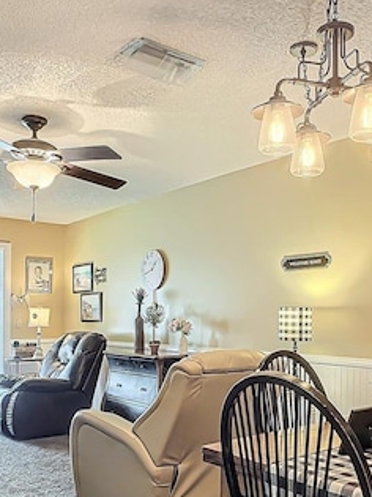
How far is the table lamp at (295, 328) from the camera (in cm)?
412.1
